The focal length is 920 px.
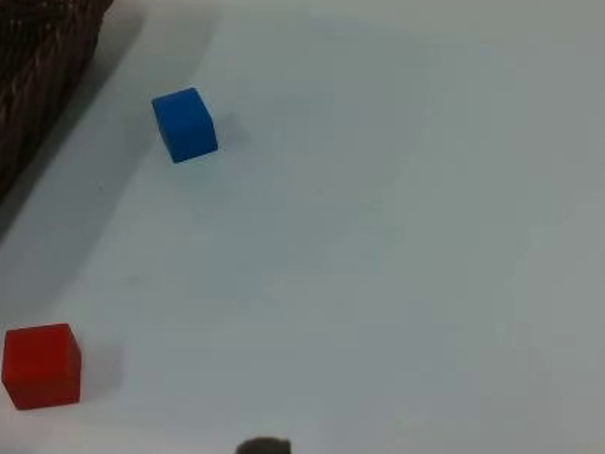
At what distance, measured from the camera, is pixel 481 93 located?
0.58 metres

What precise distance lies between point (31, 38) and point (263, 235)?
23.6cm

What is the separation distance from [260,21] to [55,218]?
0.21 metres

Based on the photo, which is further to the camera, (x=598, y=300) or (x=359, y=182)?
(x=359, y=182)

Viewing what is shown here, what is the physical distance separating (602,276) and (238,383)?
19.9 centimetres

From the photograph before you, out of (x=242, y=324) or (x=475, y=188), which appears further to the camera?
(x=475, y=188)

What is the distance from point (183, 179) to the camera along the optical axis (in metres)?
0.55

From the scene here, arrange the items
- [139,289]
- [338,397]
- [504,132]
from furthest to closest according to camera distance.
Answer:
[504,132] → [139,289] → [338,397]

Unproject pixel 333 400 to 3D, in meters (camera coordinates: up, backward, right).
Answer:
(-0.083, -0.440, 0.015)

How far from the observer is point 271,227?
0.52 m

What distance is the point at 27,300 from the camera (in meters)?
0.49

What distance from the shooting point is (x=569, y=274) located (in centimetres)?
48.3

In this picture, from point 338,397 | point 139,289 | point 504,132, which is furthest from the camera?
point 504,132

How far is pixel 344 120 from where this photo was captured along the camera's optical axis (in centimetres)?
57.4

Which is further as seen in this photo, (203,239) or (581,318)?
(203,239)

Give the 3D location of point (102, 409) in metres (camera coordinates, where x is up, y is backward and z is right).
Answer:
(-0.087, -0.443, -0.096)

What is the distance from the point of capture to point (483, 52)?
0.61m

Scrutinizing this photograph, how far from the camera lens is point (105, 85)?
0.61 m

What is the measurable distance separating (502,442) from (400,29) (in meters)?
0.32

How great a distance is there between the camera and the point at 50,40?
544mm

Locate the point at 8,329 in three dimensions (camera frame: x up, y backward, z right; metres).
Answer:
(-0.053, -0.478, -0.150)

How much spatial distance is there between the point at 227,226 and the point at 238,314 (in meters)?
0.06

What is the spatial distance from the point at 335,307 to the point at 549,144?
17.6 centimetres
